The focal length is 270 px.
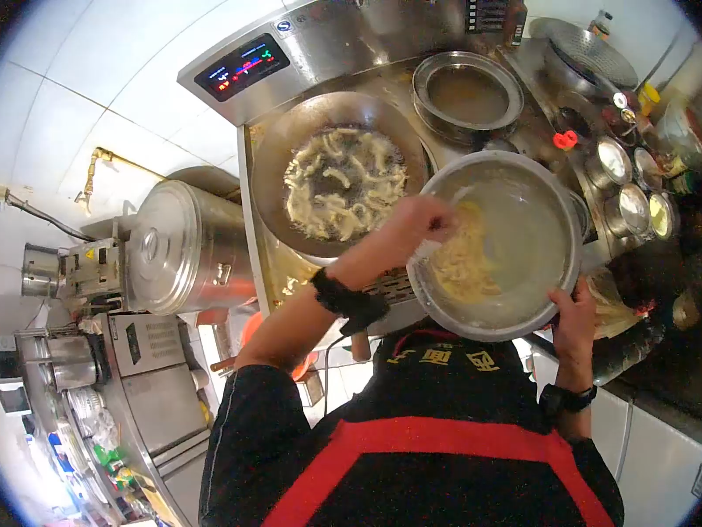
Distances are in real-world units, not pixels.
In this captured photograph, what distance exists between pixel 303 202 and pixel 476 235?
1.309 feet

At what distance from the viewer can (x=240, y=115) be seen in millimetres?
722

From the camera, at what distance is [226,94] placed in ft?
2.017

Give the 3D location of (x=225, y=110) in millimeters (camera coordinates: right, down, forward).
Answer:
(-387, -467, 663)

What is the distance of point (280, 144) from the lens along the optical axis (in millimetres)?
674

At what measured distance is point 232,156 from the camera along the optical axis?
107.5 cm

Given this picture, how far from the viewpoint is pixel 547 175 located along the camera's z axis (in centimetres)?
31.7

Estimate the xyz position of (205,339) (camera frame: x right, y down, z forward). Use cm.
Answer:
(-93.7, 48.5, 150.5)

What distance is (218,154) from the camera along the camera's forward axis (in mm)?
1057

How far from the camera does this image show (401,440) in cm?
20.0

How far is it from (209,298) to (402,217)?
38.36 inches

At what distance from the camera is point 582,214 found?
491 millimetres

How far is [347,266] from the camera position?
321 millimetres

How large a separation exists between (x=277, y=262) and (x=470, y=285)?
498 mm

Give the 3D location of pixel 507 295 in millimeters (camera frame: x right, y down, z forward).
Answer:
(280, 56, 423)

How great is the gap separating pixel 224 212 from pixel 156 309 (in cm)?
49.5
